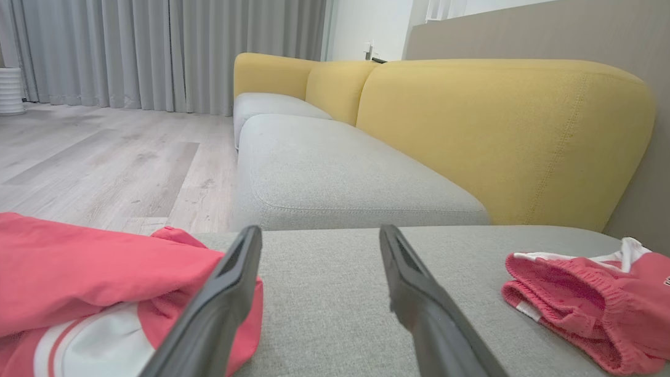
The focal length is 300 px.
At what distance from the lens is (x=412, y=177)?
0.741 metres

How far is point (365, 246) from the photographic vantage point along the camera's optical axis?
35.7 cm

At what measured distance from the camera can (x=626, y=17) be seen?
2.665ft

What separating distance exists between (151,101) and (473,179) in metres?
3.347

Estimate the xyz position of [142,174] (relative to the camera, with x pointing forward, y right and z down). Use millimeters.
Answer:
(1450, -964, -71)

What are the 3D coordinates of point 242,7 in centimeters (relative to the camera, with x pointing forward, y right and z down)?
(309.4, -94.1, -184.0)

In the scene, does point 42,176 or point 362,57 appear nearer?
point 42,176

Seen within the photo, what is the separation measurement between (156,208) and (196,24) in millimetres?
2627

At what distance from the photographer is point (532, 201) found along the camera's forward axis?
27.81 inches

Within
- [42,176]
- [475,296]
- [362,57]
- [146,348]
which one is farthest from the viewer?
[362,57]

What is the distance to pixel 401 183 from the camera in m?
0.694

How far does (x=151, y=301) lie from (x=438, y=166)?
94.0 cm

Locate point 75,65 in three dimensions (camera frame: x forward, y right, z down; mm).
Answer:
(2779, -2519, -1205)

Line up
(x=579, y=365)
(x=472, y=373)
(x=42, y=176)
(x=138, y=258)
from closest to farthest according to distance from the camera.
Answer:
(x=472, y=373) < (x=138, y=258) < (x=579, y=365) < (x=42, y=176)

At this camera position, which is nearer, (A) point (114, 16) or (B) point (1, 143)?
(B) point (1, 143)

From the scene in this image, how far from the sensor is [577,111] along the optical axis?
0.645 meters

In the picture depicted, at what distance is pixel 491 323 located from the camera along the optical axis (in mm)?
259

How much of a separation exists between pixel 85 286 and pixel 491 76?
3.210 ft

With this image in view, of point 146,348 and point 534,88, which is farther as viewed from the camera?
point 534,88

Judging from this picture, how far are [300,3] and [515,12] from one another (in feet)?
8.845

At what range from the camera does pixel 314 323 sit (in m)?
0.227

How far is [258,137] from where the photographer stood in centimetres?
100.0

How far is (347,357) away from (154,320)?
127 millimetres
